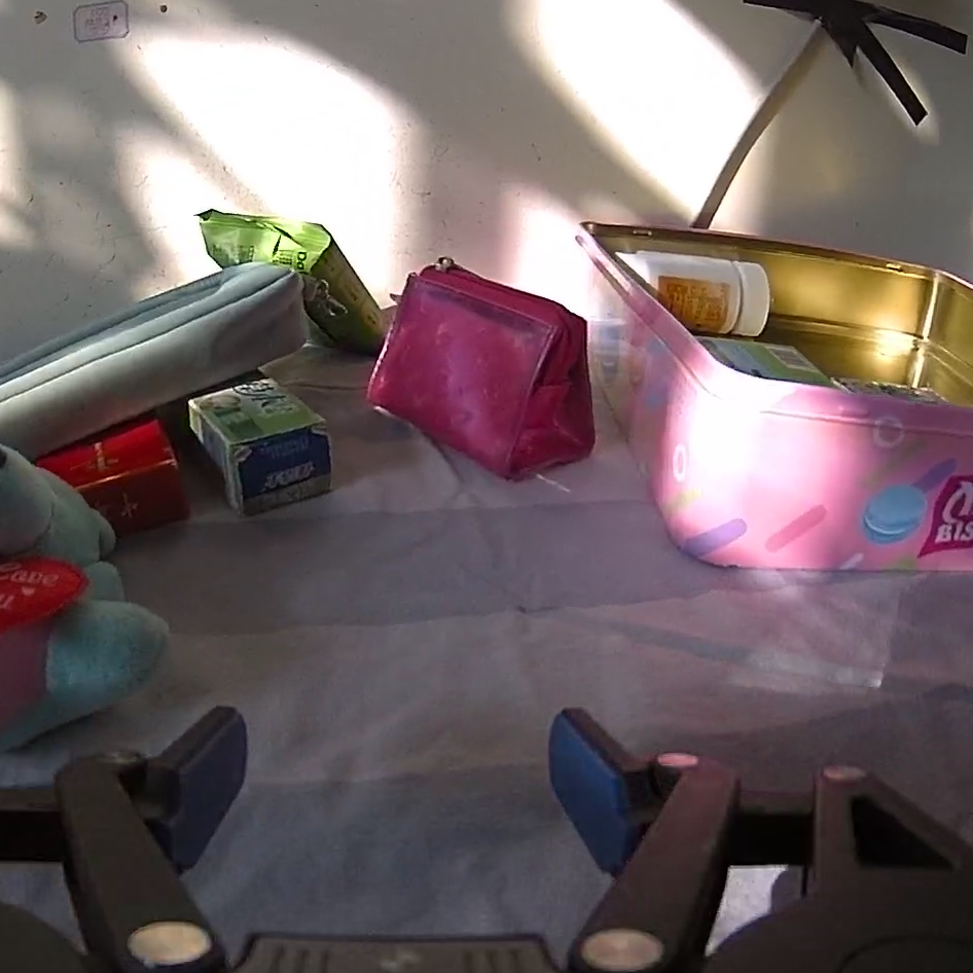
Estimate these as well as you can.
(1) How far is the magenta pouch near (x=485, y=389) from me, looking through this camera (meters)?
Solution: 0.306 m
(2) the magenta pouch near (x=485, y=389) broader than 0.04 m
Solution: Yes
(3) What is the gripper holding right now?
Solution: Nothing, it is open and empty.
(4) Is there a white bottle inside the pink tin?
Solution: Yes, there is.
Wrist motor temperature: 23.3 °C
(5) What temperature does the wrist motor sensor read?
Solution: 23.3 °C
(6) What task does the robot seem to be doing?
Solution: It seems to be putting small items into the pink tin.
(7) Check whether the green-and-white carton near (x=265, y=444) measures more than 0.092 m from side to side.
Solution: No
